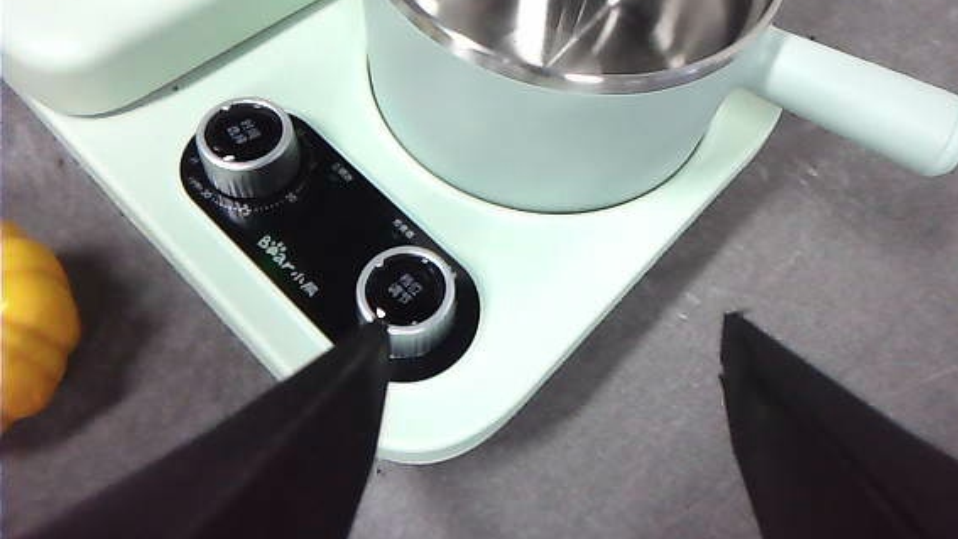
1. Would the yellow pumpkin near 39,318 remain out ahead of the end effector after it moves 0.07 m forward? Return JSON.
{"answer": true}
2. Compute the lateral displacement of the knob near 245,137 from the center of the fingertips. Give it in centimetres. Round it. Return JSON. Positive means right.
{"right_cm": -11}
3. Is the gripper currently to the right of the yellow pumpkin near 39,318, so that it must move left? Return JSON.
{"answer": true}
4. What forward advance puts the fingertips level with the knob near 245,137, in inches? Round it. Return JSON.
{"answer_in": 6}
